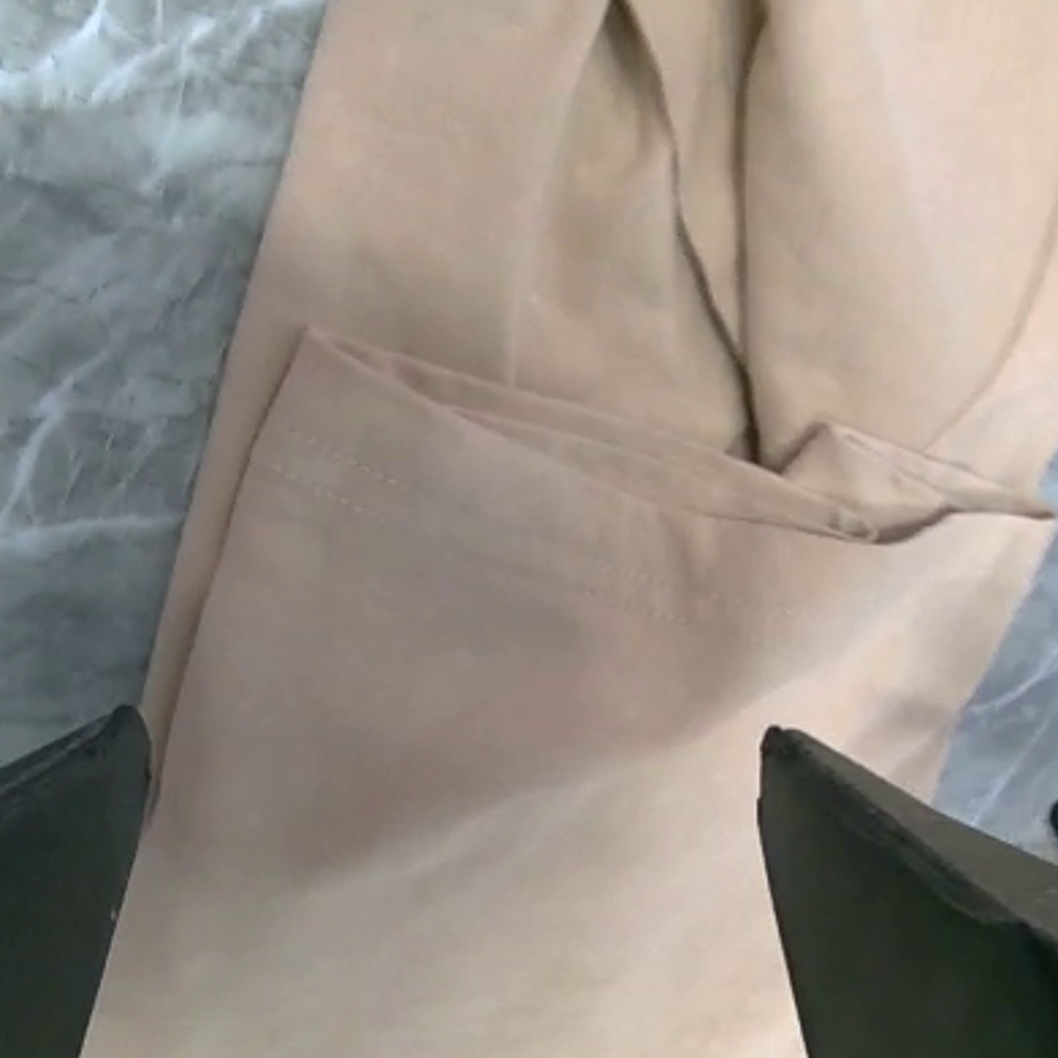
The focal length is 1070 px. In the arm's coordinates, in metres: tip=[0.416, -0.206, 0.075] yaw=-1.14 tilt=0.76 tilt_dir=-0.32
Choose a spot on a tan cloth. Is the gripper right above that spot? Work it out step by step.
Tan cloth: at (693, 299)
Spot straight below the gripper: (307, 633)
Offset right in the picture ≈ 0.087 m
Offset up in the picture ≈ 0.055 m
Picture right, in the arm's axes = (cos(yaw), sin(yaw)) = (cos(-1.14), sin(-1.14)) = (0.418, -0.909)
Picture up, in the arm's axes = (-sin(yaw), cos(yaw)) = (0.909, 0.418)
Move = offset right × picture right + offset up × picture up = 0.087 × (0.418, -0.909) + 0.055 × (0.909, 0.418) = (0.086, -0.056) m
New position = tip + move = (0.416, -0.206) + (0.086, -0.056) = (0.502, -0.262) m
Length of the move = √(0.086² + (-0.056)²) = 0.103 m
Lined up (within 0.02 m)? 0.103 ≥ 0.02, so no
